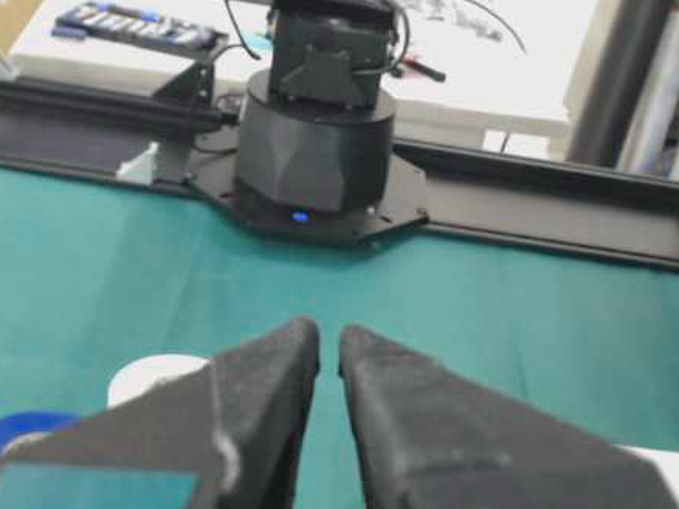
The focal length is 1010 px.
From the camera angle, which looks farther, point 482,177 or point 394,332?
point 482,177

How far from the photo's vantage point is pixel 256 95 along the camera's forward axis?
0.789 m

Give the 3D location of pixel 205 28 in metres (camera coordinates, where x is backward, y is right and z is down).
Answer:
(-1.168, -0.153, -0.257)

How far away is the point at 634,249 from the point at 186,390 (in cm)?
84.6

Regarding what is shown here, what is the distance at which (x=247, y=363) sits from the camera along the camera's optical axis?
0.123 metres

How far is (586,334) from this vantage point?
0.760 metres

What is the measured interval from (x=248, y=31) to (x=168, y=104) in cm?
24.7

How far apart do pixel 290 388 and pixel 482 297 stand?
0.673m

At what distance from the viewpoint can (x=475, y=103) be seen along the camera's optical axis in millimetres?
1194

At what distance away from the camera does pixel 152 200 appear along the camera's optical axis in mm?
834

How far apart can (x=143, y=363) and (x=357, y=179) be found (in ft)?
0.886

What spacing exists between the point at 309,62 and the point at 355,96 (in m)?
0.045

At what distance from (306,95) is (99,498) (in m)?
0.705

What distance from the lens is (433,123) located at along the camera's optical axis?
1183 millimetres

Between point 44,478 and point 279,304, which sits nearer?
point 44,478

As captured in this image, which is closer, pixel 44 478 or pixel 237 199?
pixel 44 478

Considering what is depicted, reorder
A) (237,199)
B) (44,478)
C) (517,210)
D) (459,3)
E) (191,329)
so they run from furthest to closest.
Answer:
(459,3)
(517,210)
(237,199)
(191,329)
(44,478)

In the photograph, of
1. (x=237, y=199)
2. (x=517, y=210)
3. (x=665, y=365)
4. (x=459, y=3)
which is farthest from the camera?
(x=459, y=3)

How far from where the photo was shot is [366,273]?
30.93 inches

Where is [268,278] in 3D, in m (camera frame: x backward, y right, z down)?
(-0.753, -0.053, 0.018)

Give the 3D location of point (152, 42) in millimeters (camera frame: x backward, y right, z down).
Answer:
(-1118, -204, -231)

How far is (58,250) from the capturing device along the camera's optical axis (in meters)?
0.737

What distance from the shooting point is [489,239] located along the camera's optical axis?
870 mm
